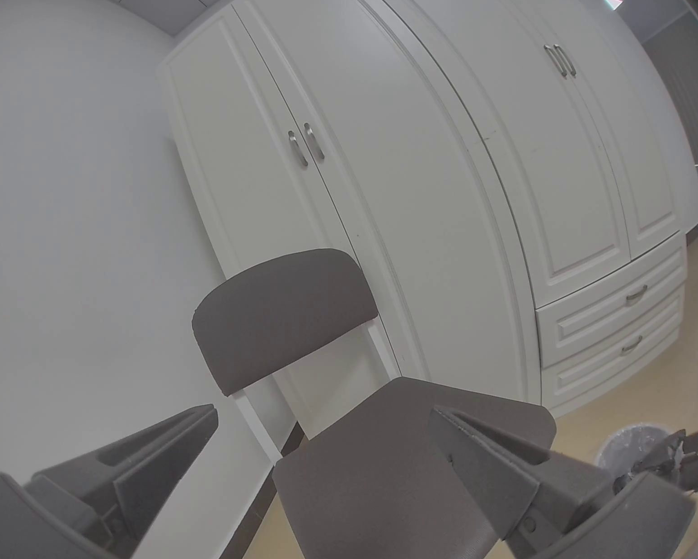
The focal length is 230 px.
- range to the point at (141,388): 442 mm.
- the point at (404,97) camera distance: 495 mm.
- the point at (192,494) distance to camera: 410 mm.
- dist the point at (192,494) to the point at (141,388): 349 mm.
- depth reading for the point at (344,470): 308 mm.
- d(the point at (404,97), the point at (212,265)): 929 mm.
